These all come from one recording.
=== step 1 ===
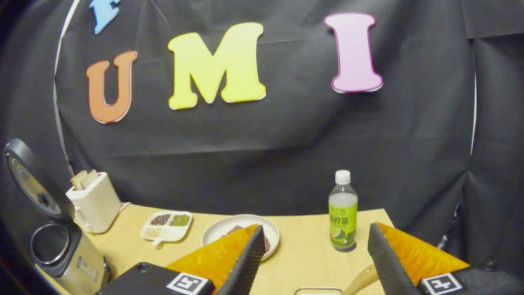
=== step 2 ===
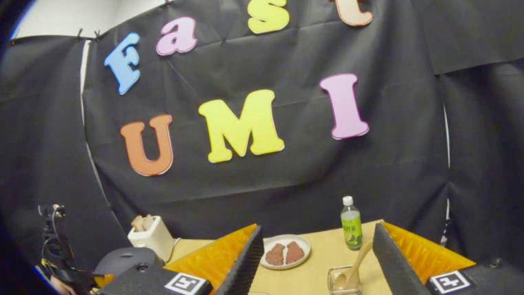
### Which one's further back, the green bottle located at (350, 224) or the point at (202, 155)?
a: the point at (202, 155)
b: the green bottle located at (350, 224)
a

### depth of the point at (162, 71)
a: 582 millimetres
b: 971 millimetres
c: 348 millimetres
b

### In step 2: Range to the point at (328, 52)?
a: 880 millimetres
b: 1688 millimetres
a

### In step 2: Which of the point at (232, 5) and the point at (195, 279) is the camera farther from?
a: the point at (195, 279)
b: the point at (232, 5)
b

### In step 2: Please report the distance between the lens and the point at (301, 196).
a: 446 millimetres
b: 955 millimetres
b

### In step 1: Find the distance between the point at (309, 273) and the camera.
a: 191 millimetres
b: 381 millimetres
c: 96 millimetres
b

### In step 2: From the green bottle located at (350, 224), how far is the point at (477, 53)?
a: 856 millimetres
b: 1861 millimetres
a

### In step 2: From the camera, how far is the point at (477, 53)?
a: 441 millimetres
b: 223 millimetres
a

